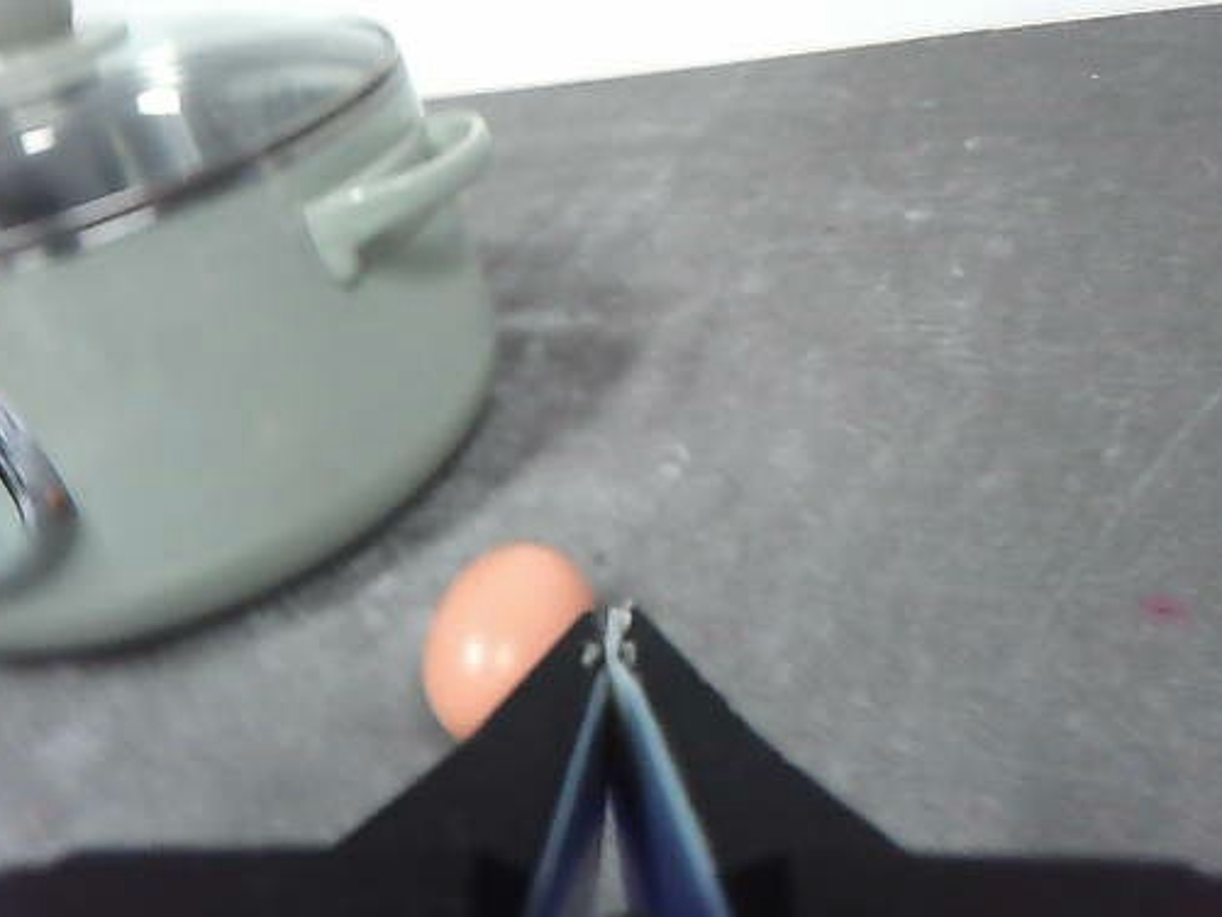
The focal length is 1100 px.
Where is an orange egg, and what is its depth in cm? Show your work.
Pixel: (513, 601)
Edge pixels: (428, 693), (561, 553)
Size in the image = √((561 - 428)² + (693 - 553)²) = 193 px
Physical size ≈ 5.0 cm
Distance = focal length × physical size / size in the image = 1100 × 5.0 / 193 = 28.5 cm
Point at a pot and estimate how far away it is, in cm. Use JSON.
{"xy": [157, 332], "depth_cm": 29.7}
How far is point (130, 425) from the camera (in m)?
0.303
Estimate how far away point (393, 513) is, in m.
0.396
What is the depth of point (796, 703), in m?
0.282
